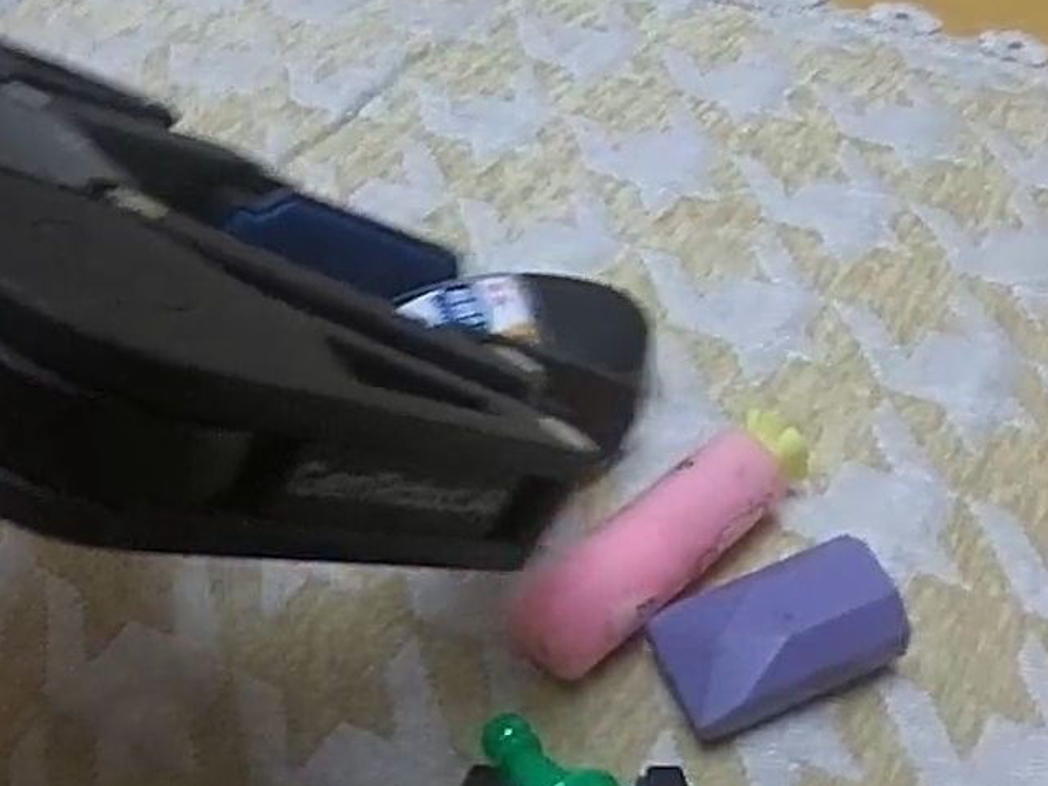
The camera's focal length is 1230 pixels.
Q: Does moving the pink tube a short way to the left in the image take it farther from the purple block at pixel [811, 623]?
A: Yes.
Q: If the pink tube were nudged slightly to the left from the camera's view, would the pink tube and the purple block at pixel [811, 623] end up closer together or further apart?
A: Further apart.
